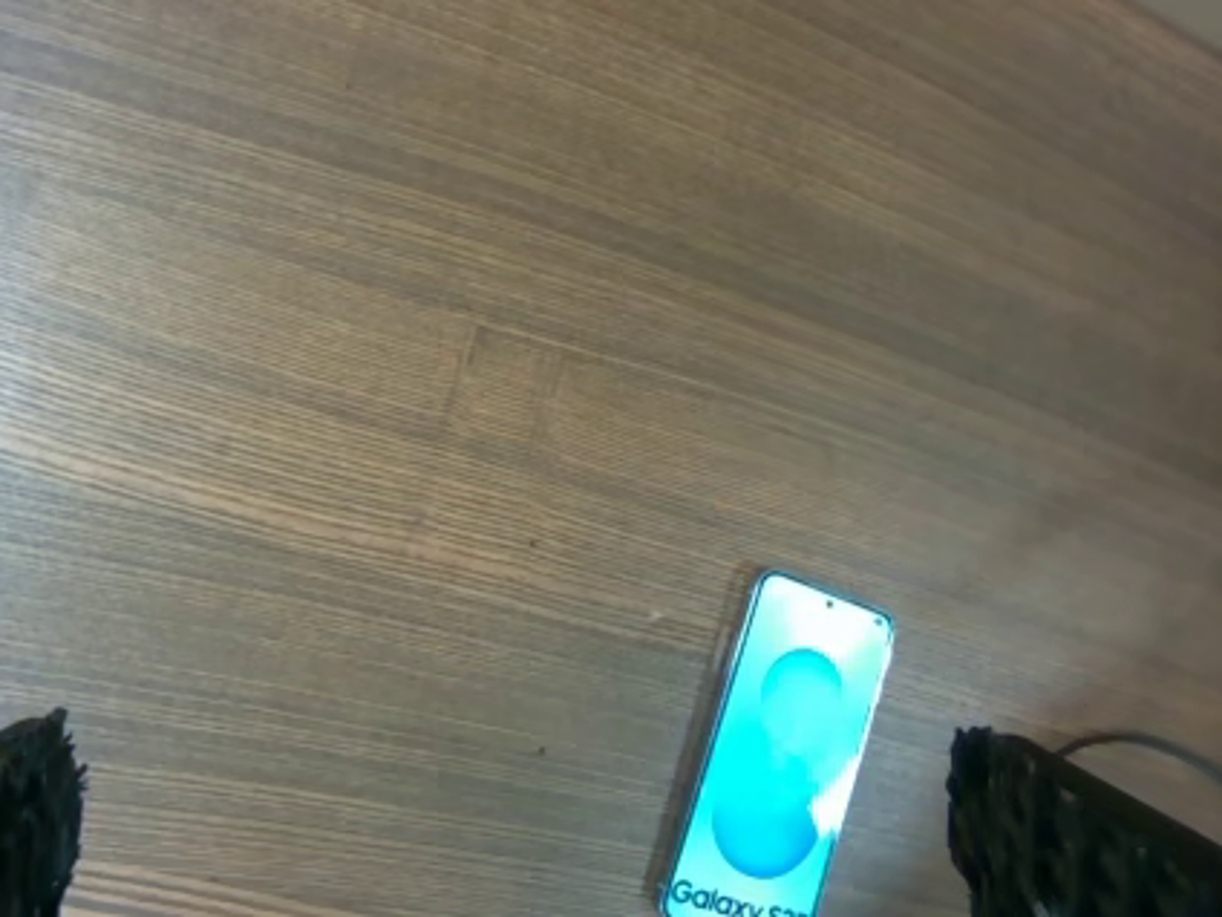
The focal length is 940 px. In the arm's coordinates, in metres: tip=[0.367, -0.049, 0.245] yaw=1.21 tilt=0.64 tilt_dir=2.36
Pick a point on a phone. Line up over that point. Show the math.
Phone: pixel (808, 658)
Where the gripper would land: (321, 621)
Gap right in the image: about 0.200 m
Gap up in the image: about -0.018 m
Image right, in the arm's axes = (cos(yaw), sin(yaw)) = (cos(1.21), sin(1.21)) = (0.353, 0.936)
Image up, in the arm's axes = (-sin(yaw), cos(yaw)) = (-0.936, 0.353)
Move = gap right * image right + gap up * image up = 0.200 * (0.353, 0.936) + (-0.018) * (-0.936, 0.353) = (0.087, 0.181) m
New position = tip + move = (0.367, -0.049) + (0.087, 0.181) = (0.454, 0.132) m
Length of the move = sqrt(0.087^2 + 0.181^2) = 0.201 m
Lined up before the move (within 0.02 m)? 0.201 >= 0.02, so no
